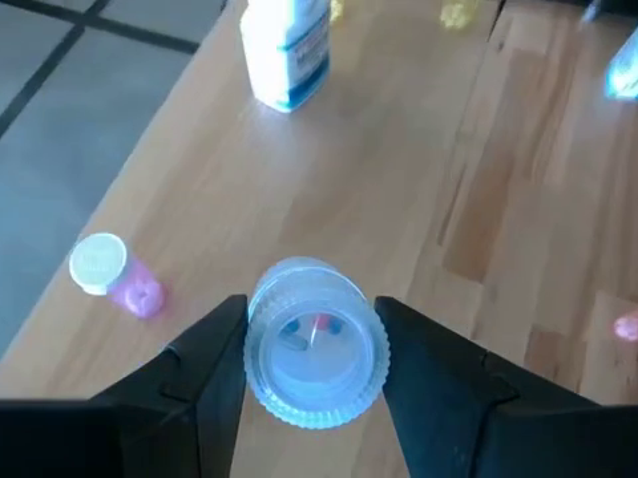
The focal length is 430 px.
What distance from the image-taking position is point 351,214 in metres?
0.256

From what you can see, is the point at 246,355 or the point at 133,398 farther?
the point at 246,355

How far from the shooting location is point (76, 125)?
1521mm

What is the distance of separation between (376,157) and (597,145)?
0.299m

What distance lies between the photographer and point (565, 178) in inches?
17.10

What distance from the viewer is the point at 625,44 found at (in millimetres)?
459

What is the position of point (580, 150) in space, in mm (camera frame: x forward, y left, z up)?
(447, -255, 87)

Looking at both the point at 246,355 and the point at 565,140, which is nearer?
the point at 246,355

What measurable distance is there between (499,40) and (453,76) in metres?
0.265

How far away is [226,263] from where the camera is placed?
0.244 m

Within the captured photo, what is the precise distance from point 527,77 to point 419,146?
28.9 centimetres

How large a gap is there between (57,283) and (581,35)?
578 mm

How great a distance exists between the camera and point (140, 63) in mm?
1632

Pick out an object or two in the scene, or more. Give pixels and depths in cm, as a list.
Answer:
- small pale translucent medicine bottle (315, 348): 9.3 cm
- pink bottle (118, 274): 17.8 cm
- large white bottle (289, 55): 24.3 cm

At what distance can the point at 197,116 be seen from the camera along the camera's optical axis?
11.28 inches

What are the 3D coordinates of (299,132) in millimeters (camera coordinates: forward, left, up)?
(280, 13, 69)

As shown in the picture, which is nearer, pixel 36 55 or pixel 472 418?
pixel 472 418

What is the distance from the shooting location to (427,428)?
0.259ft
